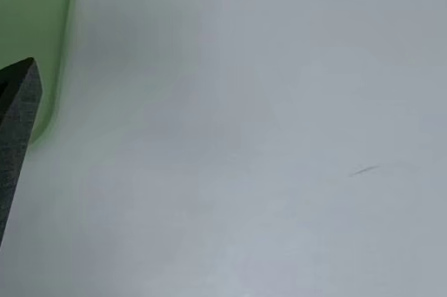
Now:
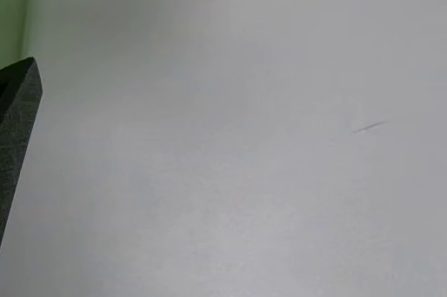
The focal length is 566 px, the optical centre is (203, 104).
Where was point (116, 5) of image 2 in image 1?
[138, 62]
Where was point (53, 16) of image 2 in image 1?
[83, 70]
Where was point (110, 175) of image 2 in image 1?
[129, 212]
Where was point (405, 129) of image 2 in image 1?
[395, 173]
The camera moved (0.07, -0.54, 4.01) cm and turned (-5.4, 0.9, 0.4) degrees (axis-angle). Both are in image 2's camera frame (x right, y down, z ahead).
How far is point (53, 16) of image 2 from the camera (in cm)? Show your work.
Same point in image 1: (83, 70)
Lens distortion: small
With the camera's turn undone = (83, 70) rotated by (5.4, -0.9, -0.4) degrees = (72, 17)
Shift in x = 72 − 53 = 19 px
Pixels from centre = 72 − 203 = -131 px
Depth = (focal length × move right − pixels from centre × move ahead) / shift = (566 × 0.07 − (-131) × 4.01) / 19 = (39.62 − (-525.31)) / 19 = 564.93 / 19 = 29.7 cm
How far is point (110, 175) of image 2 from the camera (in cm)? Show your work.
Same point in image 1: (129, 212)
Lens distortion: small
With the camera's turn undone = (129, 212) rotated by (5.4, -0.9, -0.4) degrees = (122, 158)
Shift in y = 158 − 175 = -17 px
Pixels from centre = 158 − 104 = 54 px
Depth = (focal length × move down − pixels from centre × move ahead) / shift = (566 × (-0.54) − 54 × 4.01) / (-17) = (-305.64 − 216.54) / (-17) = -522.18 / (-17) = 30.7 cm
